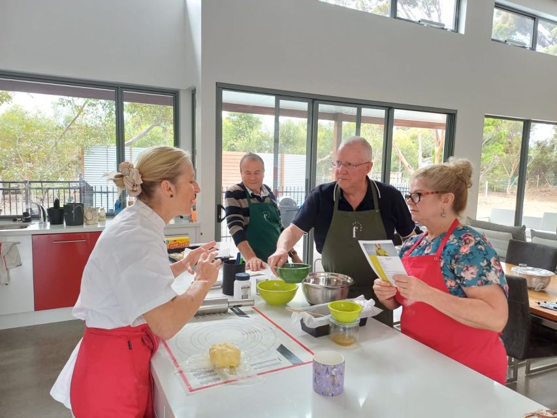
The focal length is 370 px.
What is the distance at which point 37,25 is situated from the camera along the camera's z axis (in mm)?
3613

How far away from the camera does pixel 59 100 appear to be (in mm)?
3920

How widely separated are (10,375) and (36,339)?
1.91ft

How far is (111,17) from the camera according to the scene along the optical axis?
12.8 ft

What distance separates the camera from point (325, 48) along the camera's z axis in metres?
4.38

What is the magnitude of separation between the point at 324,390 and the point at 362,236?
1150mm

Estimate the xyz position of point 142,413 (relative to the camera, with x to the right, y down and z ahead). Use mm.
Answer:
(-454, 684, 1226)

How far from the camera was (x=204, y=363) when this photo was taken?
46.5 inches

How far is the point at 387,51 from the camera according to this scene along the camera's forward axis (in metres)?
4.79

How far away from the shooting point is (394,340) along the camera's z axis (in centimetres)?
141

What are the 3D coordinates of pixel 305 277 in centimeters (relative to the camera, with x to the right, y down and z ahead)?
(13, 33, 178)

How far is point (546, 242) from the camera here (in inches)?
167

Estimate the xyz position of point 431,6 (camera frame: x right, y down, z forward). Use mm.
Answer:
(2198, -2895, 5258)

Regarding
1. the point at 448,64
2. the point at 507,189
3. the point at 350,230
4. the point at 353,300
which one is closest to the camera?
the point at 353,300

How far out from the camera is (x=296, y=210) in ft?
15.1

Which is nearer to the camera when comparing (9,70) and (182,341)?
(182,341)

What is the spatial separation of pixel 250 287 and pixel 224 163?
253 centimetres

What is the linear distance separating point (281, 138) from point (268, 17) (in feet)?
4.30

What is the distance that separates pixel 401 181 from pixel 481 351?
420 cm

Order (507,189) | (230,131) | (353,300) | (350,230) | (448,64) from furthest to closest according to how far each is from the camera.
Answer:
(507,189)
(448,64)
(230,131)
(350,230)
(353,300)

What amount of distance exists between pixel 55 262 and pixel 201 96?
7.03 feet

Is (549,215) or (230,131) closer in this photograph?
(230,131)

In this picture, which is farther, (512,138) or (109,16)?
(512,138)
